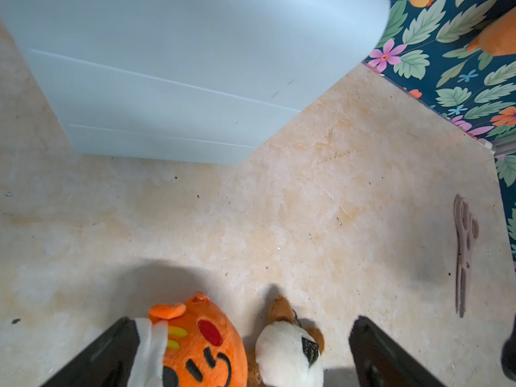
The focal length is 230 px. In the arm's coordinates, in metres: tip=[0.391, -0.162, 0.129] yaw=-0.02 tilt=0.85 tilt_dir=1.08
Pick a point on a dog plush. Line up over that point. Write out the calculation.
Dog plush: at (284, 363)
Spot straight below the gripper: (195, 300)
Error right in the image ≈ 0.073 m
Error up in the image ≈ -0.048 m
Image right, in the arm's axes = (cos(yaw), sin(yaw)) = (cos(-0.02), sin(-0.02)) = (1.000, -0.020)
Image up, in the arm's axes = (-sin(yaw), cos(yaw)) = (0.020, 1.000)
Move = error right * image right + error up * image up = 0.073 * (1.000, -0.020) + (-0.048) * (0.020, 1.000) = (0.072, -0.049) m
Target = tip + move = (0.391, -0.162) + (0.072, -0.049) = (0.463, -0.211) m
Length of the move = sqrt(0.072^2 + (-0.049)^2) = 0.087 m
Lined up to begin with (within 0.02 m)? 0.087 >= 0.02, so no
